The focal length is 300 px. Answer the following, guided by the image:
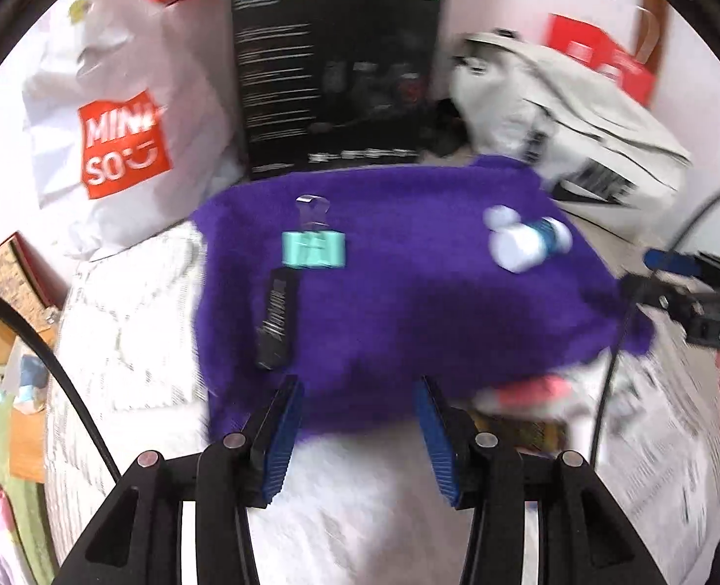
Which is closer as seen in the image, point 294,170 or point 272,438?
point 272,438

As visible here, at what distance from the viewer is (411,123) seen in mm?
305

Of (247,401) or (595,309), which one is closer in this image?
(247,401)

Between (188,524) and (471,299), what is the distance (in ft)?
0.833

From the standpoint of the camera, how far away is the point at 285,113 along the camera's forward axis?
0.259 metres

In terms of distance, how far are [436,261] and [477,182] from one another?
0.395 feet

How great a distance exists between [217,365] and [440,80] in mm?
443

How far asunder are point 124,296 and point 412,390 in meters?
0.258

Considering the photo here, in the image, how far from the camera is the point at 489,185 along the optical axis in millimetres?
292

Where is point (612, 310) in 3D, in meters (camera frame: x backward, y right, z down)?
(-0.196, 0.223, 0.013)

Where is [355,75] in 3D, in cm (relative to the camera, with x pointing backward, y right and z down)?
(-24.4, -0.4, -21.7)

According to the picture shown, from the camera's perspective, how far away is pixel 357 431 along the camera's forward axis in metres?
0.164

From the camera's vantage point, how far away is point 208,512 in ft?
0.149

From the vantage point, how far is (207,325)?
0.536 ft

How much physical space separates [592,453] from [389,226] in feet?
0.842

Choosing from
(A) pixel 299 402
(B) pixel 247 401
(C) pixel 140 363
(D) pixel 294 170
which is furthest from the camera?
(D) pixel 294 170

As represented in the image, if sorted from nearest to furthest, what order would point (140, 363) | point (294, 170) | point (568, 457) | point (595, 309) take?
1. point (568, 457)
2. point (140, 363)
3. point (595, 309)
4. point (294, 170)

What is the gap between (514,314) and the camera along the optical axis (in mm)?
216

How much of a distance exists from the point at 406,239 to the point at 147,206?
240mm

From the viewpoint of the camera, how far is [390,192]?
27.8 cm

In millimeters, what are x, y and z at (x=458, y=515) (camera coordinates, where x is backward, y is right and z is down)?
(-134, 58, 130)

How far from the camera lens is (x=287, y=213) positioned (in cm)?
25.8

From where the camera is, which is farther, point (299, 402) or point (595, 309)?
point (595, 309)
